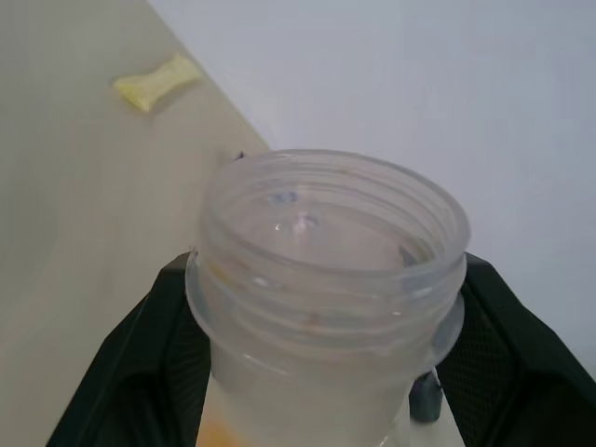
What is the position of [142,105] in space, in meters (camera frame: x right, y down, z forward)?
(-0.181, -0.143, 0.441)

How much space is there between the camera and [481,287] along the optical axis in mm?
70

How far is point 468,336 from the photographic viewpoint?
70 millimetres

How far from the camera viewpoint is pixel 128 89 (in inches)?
17.25

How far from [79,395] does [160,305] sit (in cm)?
1.8

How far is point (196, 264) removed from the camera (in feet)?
0.239

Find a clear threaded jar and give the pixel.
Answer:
(326,233)

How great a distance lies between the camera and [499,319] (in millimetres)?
63

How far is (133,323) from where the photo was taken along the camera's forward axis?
6.3 centimetres

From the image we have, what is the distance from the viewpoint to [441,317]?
0.069 meters

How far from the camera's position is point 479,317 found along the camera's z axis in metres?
0.067

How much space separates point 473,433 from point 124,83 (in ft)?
1.591

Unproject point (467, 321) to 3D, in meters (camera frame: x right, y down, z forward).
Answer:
(0.034, 0.019, 0.070)
